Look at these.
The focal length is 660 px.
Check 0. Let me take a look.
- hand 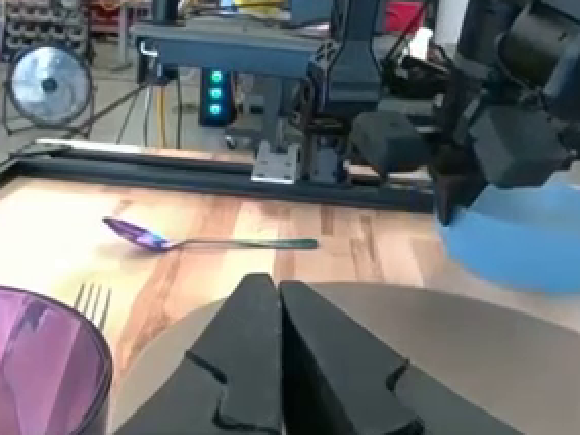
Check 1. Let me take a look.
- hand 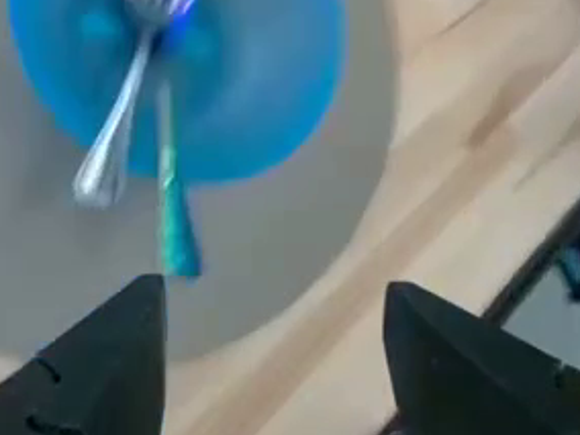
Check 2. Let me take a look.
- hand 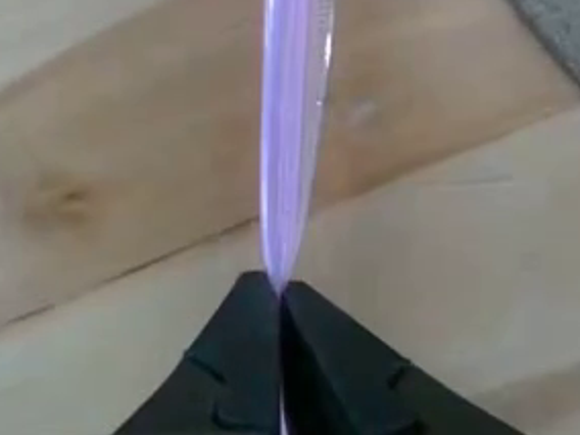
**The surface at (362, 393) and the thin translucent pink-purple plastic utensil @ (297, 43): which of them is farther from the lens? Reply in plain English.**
Depth comparison of the surface at (362, 393) and the thin translucent pink-purple plastic utensil @ (297, 43): the farther is the thin translucent pink-purple plastic utensil @ (297, 43).

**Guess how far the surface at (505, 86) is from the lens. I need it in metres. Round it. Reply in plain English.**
The surface at (505, 86) has a depth from the camera of 0.11 metres.

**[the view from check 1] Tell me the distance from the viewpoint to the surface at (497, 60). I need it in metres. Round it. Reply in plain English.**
Looking through the camera, the surface at (497, 60) is about 0.52 metres away.

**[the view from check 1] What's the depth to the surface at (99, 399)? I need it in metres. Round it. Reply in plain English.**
The range from the camera to the surface at (99, 399) is 0.07 metres.

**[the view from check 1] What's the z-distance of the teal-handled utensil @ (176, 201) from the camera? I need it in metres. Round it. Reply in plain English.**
The distance from the camera to the teal-handled utensil @ (176, 201) is 0.28 metres.

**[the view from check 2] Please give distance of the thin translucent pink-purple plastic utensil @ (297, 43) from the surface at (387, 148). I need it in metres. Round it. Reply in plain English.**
Taking depth into account, the thin translucent pink-purple plastic utensil @ (297, 43) and the surface at (387, 148) are 0.02 metres apart.

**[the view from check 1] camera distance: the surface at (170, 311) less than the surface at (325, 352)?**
Yes.

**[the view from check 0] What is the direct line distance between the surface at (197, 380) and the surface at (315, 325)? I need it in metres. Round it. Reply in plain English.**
Straight-line distance, the surface at (197, 380) to the surface at (315, 325): 0.02 metres.

